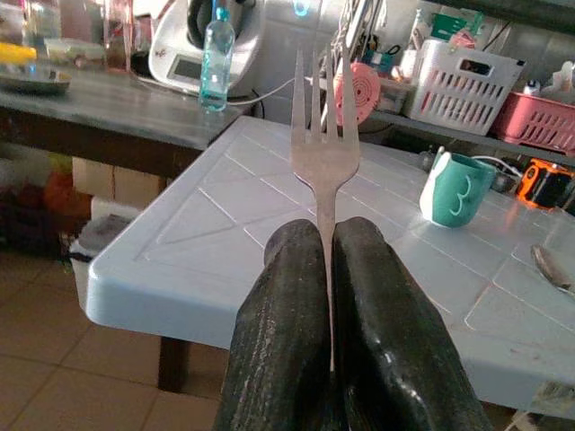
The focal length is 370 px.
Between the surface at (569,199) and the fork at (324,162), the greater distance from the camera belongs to the surface at (569,199).
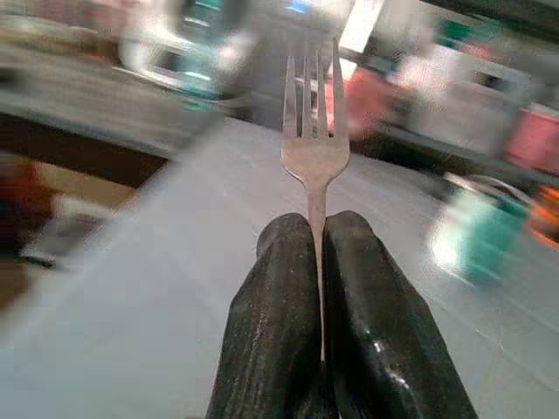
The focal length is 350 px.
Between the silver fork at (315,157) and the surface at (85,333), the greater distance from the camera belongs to the surface at (85,333).
